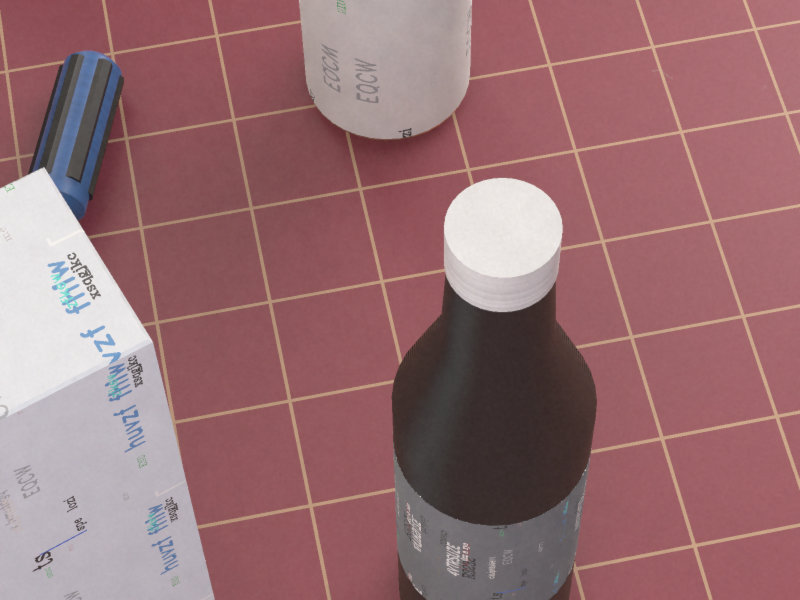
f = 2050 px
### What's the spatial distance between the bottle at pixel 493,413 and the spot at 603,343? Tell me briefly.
approx 8.2 inches

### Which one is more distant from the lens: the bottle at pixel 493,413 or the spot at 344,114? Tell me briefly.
That would be the spot at 344,114.

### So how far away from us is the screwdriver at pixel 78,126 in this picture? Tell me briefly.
Looks like 31.2 inches.

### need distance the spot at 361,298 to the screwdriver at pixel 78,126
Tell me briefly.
I get 5.1 inches.

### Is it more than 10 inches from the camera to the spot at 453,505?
yes

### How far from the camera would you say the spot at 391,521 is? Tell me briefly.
The depth is 28.8 inches.

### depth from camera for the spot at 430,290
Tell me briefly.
The spot at 430,290 sits about 30.7 inches away.

